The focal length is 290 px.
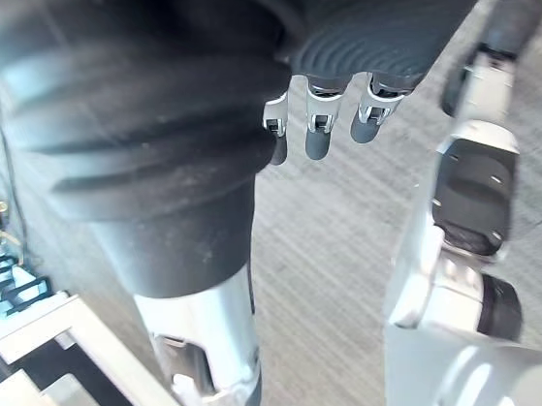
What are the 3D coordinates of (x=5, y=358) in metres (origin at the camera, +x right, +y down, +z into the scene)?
(-0.940, 0.550, 0.951)

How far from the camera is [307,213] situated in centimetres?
68.4

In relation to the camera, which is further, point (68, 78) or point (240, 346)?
point (240, 346)

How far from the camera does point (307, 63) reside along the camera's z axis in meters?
0.104

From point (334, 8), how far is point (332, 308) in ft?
2.457

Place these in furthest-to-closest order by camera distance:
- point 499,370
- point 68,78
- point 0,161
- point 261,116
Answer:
point 0,161, point 499,370, point 261,116, point 68,78

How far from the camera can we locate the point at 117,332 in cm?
114.3

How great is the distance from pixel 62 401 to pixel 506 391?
1.325 m

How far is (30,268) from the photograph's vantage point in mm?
1218

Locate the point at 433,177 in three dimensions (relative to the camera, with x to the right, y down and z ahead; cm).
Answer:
(15.2, -2.3, 28.9)

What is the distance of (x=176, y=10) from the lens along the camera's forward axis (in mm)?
47

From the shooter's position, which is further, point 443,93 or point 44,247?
point 44,247

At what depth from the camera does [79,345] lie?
1.119m

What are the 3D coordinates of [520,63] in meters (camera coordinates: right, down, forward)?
(0.393, -0.221, 0.491)

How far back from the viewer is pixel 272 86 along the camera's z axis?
0.064m

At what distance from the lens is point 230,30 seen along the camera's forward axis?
54 mm

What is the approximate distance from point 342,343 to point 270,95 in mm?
818

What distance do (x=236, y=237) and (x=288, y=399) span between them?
104.7 centimetres

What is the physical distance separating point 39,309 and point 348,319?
1.218 m

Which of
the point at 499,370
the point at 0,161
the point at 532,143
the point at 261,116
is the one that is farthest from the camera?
the point at 0,161

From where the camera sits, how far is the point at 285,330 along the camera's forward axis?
81.5 cm

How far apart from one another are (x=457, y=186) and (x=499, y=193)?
0.038 m
